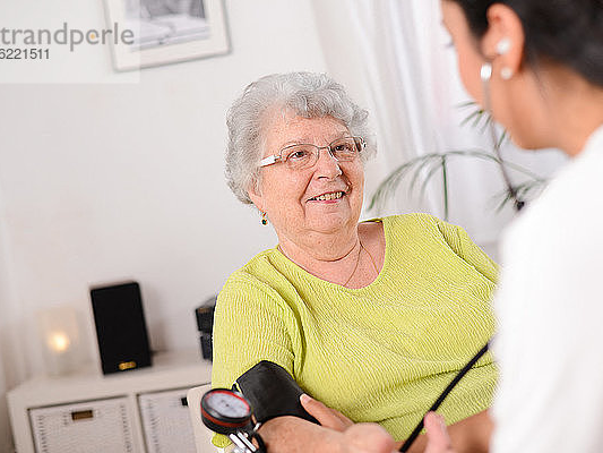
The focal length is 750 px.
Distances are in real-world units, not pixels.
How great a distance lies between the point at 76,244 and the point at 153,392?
76 cm

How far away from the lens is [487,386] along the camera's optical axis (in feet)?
5.07

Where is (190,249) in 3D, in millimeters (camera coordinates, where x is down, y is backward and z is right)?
(96, -3104, -457)

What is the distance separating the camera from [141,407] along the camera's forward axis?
2748mm

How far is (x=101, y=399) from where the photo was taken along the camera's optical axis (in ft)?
9.11

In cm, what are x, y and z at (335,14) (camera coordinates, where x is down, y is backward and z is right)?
(-83, -292, 13)

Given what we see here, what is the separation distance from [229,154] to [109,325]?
1.25 meters

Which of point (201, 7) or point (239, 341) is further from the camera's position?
point (201, 7)

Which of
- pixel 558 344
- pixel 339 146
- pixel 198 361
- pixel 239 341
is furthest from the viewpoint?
pixel 198 361

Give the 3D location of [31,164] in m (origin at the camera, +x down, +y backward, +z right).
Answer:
(-0.25, -3.11, -1.11)

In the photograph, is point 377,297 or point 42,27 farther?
point 42,27

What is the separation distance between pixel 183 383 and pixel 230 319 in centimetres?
124

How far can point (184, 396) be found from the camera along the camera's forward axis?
8.93ft

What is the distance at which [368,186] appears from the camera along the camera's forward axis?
2957 mm

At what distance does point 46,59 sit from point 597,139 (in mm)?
2783

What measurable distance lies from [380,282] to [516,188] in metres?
1.06

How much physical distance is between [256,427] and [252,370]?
0.38 ft

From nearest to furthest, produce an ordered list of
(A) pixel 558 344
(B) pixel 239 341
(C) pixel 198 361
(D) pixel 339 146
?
(A) pixel 558 344 → (B) pixel 239 341 → (D) pixel 339 146 → (C) pixel 198 361

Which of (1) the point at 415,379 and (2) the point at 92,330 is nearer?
(1) the point at 415,379

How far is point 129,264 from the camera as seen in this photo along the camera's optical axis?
10.2 feet

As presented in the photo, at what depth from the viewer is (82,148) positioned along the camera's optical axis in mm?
3095

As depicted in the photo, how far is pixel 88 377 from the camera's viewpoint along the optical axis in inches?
113

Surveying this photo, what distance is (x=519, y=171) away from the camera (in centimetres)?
282
